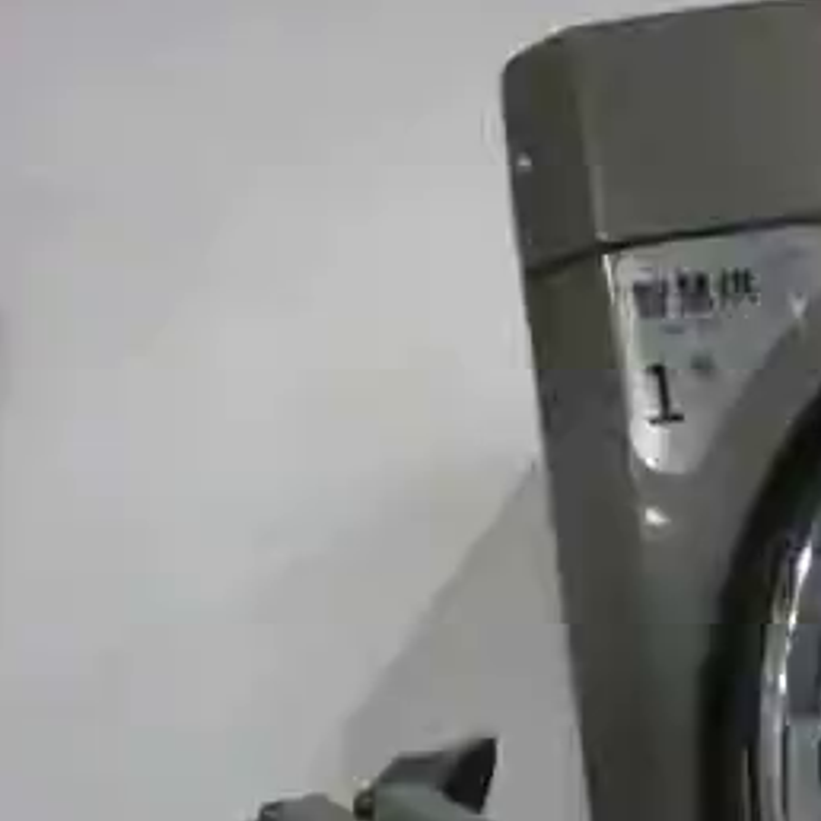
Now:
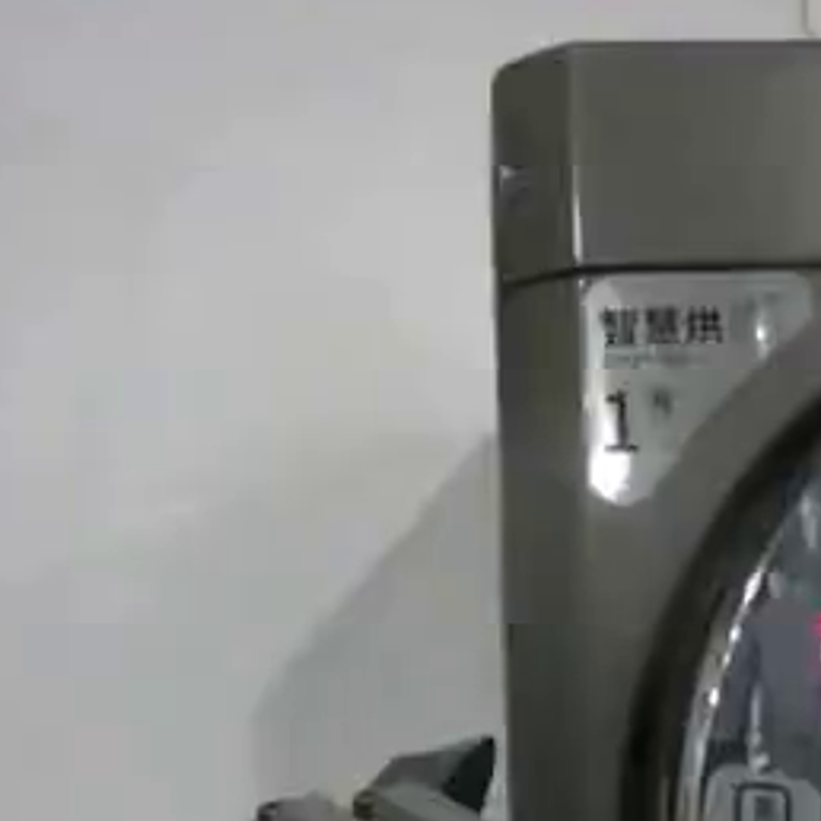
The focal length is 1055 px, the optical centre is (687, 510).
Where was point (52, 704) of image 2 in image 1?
[133, 769]
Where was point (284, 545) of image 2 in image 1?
[344, 590]
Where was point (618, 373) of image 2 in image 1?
[655, 344]
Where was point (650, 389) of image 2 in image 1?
[689, 357]
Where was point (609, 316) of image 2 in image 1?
[640, 288]
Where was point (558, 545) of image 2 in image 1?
[612, 520]
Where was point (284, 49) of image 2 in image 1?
[298, 107]
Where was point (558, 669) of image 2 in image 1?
[624, 650]
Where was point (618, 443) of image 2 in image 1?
[662, 415]
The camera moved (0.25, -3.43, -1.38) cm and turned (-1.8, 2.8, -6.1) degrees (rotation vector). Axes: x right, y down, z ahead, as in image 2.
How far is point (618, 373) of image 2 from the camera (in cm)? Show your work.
In image 1: (655, 344)
Lens distortion: small
Without the rotation = (655, 344) rotated by (1.8, -2.8, 6.1) degrees = (623, 304)
Shift in y = 304 - 373 = -69 px
Pixels from centre = 304 - 510 = -206 px
Depth = (focal length * move down - pixels from centre * move ahead) / shift = (1055 * (-3.43) - (-206) * (-1.38)) / (-69) = (-3618.65 - 284.28) / (-69) = -3902.93 / (-69) = 56.6 cm
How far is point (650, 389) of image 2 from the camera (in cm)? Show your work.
In image 1: (689, 357)
Lens distortion: small
Without the rotation = (689, 357) rotated by (1.8, -2.8, 6.1) degrees = (656, 321)
Shift in y = 321 - 389 = -68 px
Pixels from centre = 321 - 510 = -189 px
Depth = (focal length * move down - pixels from centre * move ahead) / shift = (1055 * (-3.43) - (-189) * (-1.38)) / (-68) = (-3618.65 - 260.82) / (-68) = -3879.47 / (-68) = 57.1 cm
